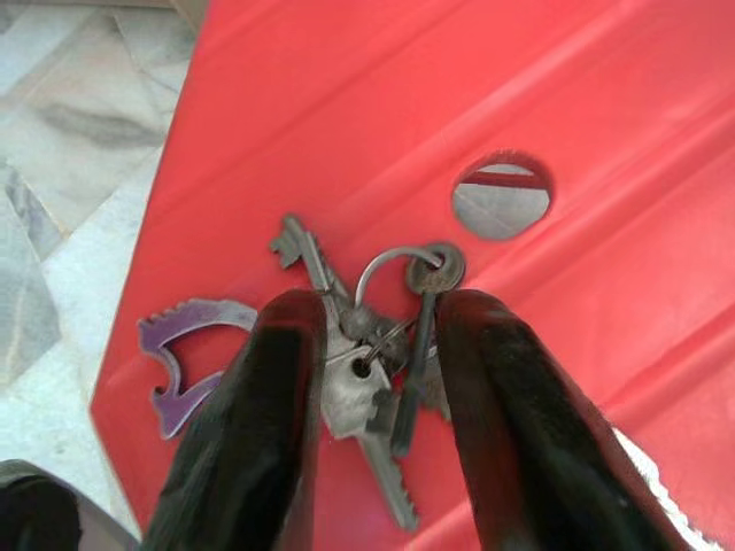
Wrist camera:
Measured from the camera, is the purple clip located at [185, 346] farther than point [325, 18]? no
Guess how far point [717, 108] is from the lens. 130 millimetres
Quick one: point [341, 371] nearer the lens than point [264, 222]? yes
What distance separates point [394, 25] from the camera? 164 millimetres
